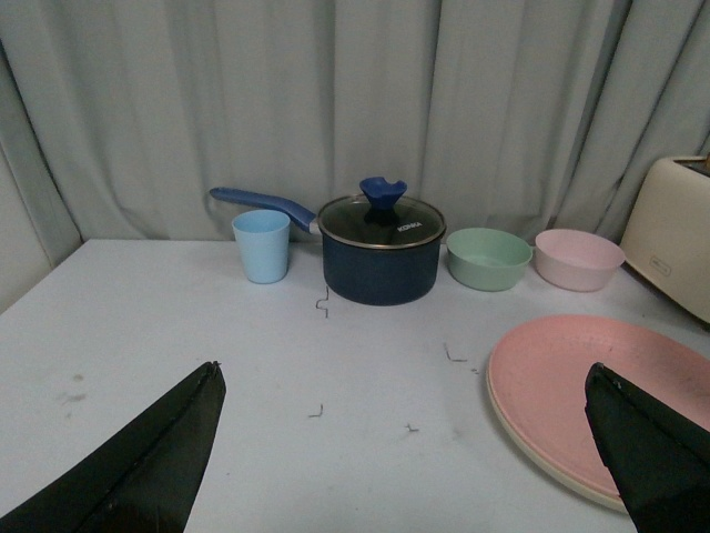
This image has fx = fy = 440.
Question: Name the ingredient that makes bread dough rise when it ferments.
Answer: Yeast.

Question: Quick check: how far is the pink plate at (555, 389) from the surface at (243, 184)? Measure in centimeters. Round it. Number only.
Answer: 48

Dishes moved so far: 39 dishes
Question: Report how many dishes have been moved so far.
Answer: So far, 39 dishes have been moved.

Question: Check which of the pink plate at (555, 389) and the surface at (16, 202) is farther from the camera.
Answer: surface at (16, 202)

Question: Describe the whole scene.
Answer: A white table stands in front of pale grey curtains, with a blue cup, a dark blue lidded saucepan, a green bowl and a pink bowl lined up towards the back. A cream toaster is partly visible on the right, near a pink plate stacked on a paler one. Two dark gripper fingers reach in from the lower corners.

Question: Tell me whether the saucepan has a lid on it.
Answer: Yes, it does.

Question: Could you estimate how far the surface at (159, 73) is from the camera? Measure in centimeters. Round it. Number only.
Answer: 54

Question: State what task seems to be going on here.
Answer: The gripper seems to be about to handle the kitchenware on the table, though it isn't holding anything yet.

